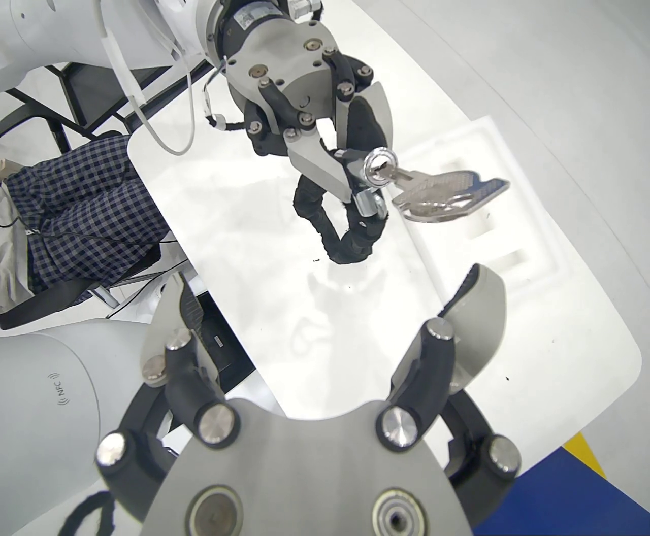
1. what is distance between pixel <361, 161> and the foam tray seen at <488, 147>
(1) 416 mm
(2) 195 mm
(1) 416 mm
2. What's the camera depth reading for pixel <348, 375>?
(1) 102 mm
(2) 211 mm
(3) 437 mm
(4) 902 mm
(3) 437 mm
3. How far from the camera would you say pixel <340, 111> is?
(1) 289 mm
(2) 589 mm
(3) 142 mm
(3) 142 mm
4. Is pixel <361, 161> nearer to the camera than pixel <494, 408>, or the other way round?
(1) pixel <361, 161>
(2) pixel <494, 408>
(1) pixel <361, 161>
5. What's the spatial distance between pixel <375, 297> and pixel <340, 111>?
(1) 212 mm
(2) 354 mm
(2) 354 mm
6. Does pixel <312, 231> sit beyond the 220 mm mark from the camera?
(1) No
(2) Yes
(2) Yes
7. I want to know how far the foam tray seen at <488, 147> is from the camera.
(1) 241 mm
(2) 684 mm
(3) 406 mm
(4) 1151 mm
(3) 406 mm
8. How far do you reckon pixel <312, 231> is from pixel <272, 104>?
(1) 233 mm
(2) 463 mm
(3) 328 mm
(3) 328 mm
